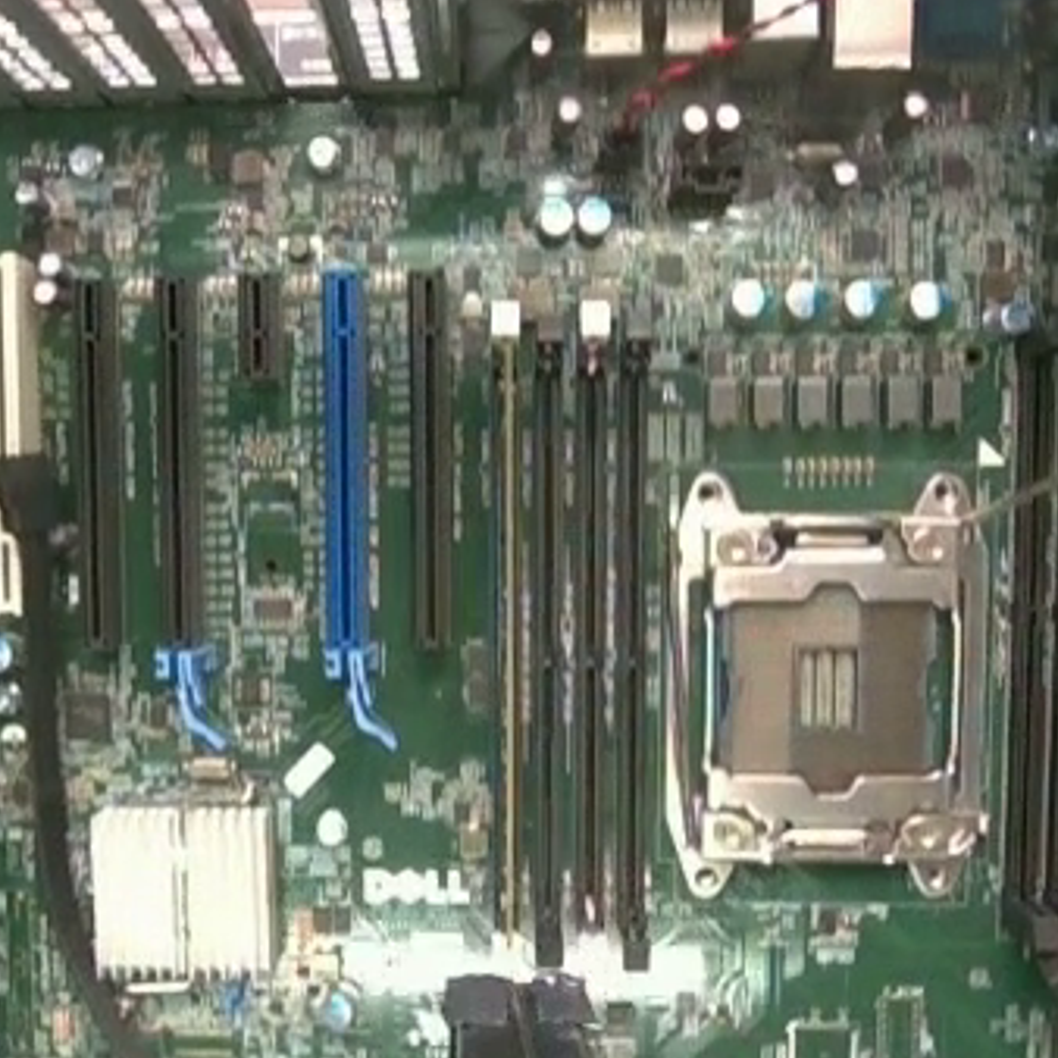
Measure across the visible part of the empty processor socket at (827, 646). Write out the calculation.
True size ≈ 8.4 cm
Opposite edges: (827, 518), (827, 865)
Size in pixels = 865 - 518 = 347 px
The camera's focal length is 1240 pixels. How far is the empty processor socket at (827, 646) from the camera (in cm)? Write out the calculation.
Distance from the camera = focal length × true size / size in pixels = 1240 × 8.4 / 347 = 30.0 cm
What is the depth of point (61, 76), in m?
0.279
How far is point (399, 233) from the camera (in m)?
0.298
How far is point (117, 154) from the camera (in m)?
0.301
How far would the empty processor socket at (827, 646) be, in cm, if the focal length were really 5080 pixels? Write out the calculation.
Distance from the camera = focal length × true size / size in pixels = 5080 × 8.4 / 347 = 123.0 cm
